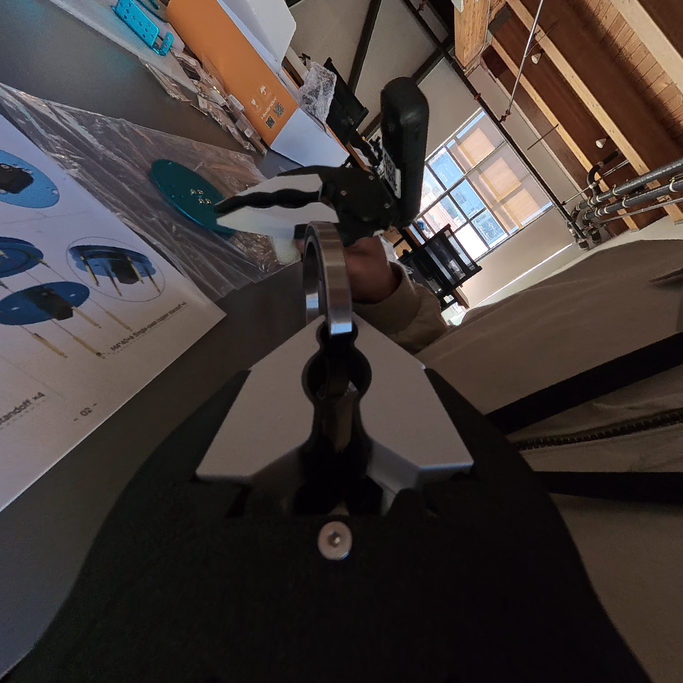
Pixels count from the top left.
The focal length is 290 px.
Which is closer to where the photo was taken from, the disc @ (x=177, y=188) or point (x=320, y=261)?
point (x=320, y=261)
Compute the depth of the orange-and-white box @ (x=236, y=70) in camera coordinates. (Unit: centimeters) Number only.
50.2
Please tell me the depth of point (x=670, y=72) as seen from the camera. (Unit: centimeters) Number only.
249.8
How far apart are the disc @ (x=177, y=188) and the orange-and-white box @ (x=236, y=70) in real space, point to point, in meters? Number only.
0.432
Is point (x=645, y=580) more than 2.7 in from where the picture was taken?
yes
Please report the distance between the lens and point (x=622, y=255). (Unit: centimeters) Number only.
27.3
